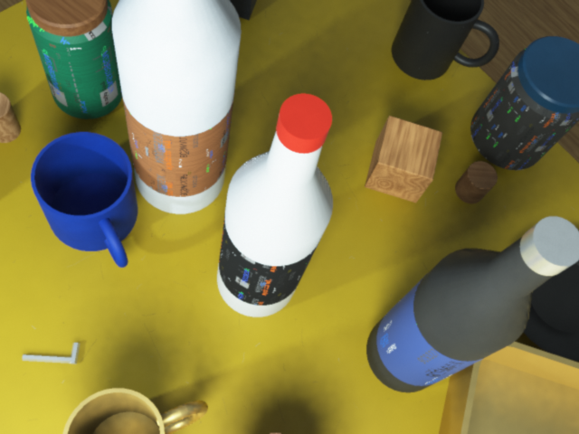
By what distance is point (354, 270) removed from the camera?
68.2 cm

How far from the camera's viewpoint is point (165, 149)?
1.840 ft

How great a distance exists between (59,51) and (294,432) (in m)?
0.39

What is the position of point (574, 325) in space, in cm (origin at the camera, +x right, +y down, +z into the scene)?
(28.7, 10.9, 68.7)

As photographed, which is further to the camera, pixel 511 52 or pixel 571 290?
pixel 511 52

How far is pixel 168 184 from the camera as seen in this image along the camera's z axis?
62.1 centimetres

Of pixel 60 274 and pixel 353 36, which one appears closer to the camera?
pixel 60 274

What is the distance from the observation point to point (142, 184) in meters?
0.66

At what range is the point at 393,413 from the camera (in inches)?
24.93

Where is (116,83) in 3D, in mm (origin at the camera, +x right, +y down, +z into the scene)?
(-168, -130, 680)

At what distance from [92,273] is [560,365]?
0.43m

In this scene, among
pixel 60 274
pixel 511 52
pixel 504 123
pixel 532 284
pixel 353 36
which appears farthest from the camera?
pixel 511 52

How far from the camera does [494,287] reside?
433mm

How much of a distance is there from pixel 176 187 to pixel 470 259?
0.28m

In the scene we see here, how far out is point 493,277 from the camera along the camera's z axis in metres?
0.43

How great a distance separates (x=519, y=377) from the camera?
2.163 ft

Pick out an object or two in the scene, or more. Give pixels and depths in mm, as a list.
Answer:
- mug (87,189): 673 mm
- block (403,159): 673 mm

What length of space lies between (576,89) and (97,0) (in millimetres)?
438
